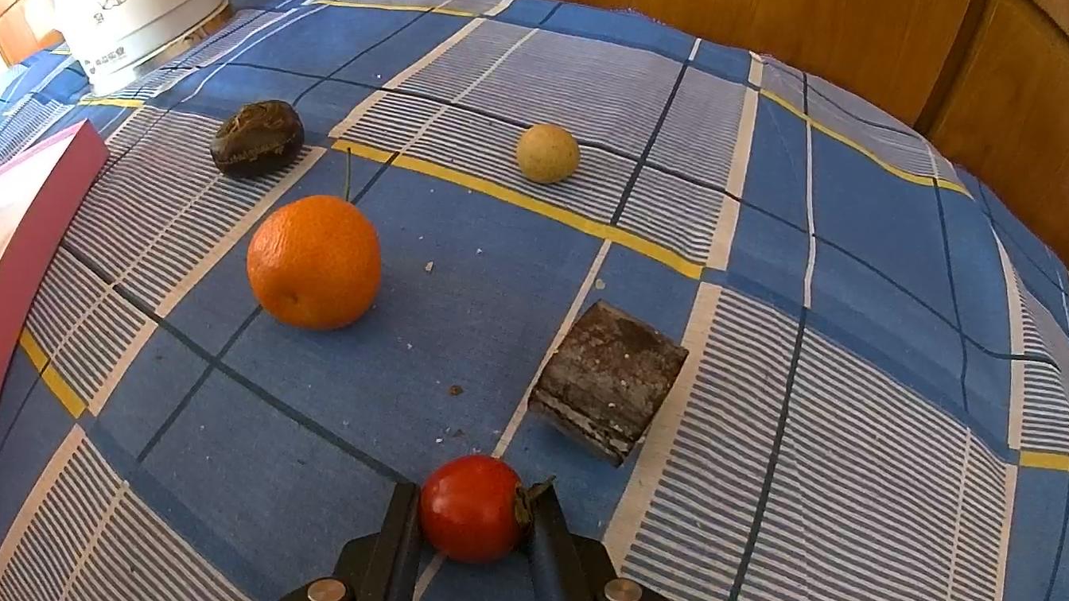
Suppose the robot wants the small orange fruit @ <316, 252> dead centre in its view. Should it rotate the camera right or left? left
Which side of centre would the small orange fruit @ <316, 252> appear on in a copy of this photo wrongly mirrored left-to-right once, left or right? right
